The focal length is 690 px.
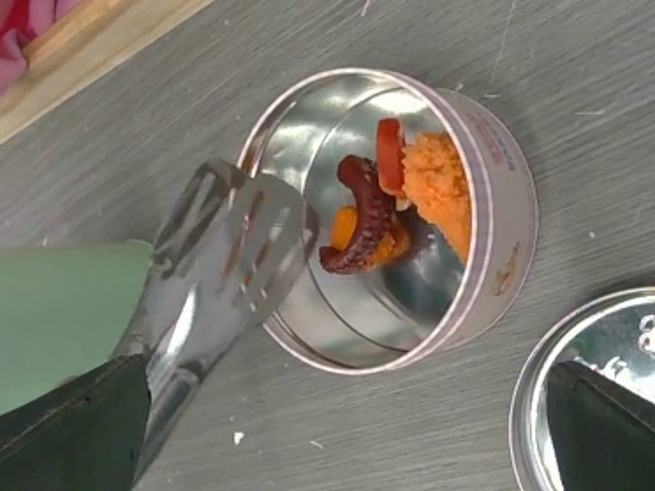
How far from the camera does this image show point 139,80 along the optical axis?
481 mm

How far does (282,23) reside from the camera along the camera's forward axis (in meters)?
0.404

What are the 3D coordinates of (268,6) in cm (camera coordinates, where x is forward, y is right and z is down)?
(41.0, -3.4, -13.8)

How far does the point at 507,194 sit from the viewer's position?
0.950 feet

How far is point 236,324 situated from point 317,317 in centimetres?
7.3

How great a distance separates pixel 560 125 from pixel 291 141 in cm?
12.8

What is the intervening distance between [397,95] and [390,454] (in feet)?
0.626

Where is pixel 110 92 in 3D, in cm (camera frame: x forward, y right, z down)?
(50.2, -15.3, -10.8)

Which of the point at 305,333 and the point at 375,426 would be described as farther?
the point at 375,426

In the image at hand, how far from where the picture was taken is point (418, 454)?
363 millimetres

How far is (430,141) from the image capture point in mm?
308

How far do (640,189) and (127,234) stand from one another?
13.61 inches

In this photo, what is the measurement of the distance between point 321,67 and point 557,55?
13.3 cm

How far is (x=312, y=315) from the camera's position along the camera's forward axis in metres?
0.358

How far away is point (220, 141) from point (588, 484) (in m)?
0.354

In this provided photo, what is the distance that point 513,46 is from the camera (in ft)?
1.058

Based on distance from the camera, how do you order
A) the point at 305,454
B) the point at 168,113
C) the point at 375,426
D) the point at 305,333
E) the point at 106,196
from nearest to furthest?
the point at 305,333 → the point at 375,426 → the point at 305,454 → the point at 168,113 → the point at 106,196

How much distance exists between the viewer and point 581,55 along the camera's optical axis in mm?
303

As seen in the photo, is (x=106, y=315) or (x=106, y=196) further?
(x=106, y=196)

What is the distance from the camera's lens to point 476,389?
13.41 inches

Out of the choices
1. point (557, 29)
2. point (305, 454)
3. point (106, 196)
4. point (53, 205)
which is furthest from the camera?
point (53, 205)

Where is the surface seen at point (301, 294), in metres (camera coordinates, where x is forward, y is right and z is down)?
(0.365, -0.013, 0.026)

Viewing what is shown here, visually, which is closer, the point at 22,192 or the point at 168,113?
the point at 168,113
